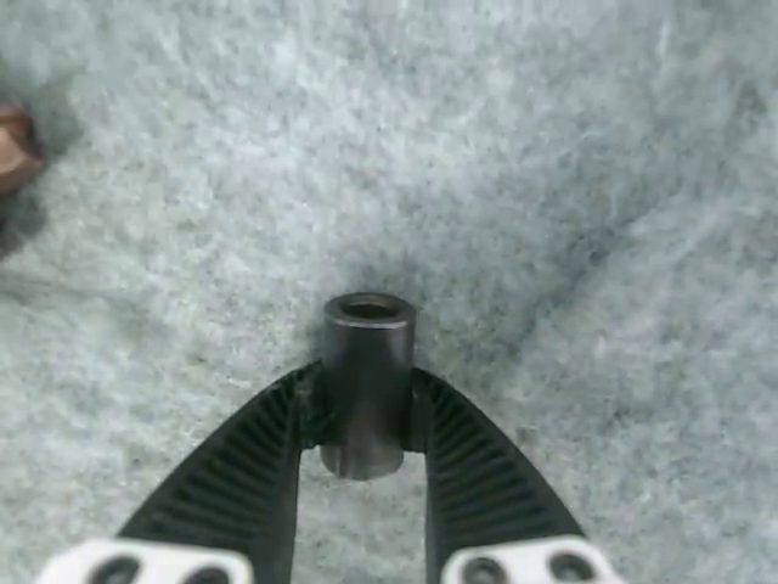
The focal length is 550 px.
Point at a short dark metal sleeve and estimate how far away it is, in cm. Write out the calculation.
Pixel: (368, 327)
Opposite edges: (361, 480), (371, 294)
Size in pixels = √((371 - 361)² + (480 - 294)²) = 186 px
True size ≈ 3.7 cm
Distance = focal length · true size / size in pixels = 550 · 3.7 / 186 = 10.9 cm
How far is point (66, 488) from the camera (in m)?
0.13
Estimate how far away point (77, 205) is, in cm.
10.8
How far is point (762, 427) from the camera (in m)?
0.12
